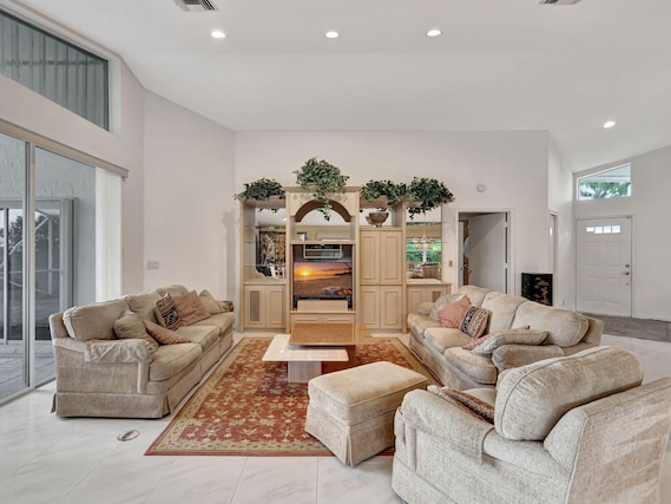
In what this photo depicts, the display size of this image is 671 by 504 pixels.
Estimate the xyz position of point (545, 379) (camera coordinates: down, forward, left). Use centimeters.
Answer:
(50, 140, -83)

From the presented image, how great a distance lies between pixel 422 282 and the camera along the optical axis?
5.40 meters

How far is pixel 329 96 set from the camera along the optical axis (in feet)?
15.4

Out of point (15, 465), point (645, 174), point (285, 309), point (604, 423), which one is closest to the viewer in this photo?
point (604, 423)

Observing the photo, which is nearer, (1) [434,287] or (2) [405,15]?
(2) [405,15]

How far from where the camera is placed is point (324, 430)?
2.30m

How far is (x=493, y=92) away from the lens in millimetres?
4692

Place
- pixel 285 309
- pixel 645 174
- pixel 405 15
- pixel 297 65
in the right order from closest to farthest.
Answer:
1. pixel 405 15
2. pixel 297 65
3. pixel 285 309
4. pixel 645 174

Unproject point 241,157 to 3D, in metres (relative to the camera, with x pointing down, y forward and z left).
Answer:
(-1.57, 5.71, 1.58)

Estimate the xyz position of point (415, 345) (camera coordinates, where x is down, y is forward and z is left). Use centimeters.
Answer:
(114, 425, -97)

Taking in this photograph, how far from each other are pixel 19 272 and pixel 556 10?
5.43m

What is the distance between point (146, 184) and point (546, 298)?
6.28 metres

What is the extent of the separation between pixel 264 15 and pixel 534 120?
4375 millimetres

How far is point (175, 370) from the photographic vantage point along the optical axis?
2726 mm

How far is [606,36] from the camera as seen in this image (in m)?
3.51

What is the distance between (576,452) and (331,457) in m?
1.44

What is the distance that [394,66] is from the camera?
408 cm

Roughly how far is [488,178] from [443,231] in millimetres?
1161

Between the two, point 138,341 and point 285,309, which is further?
point 285,309

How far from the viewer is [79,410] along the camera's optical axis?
8.60 feet

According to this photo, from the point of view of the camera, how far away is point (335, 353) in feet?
10.8

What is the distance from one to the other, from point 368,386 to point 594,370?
1230 mm
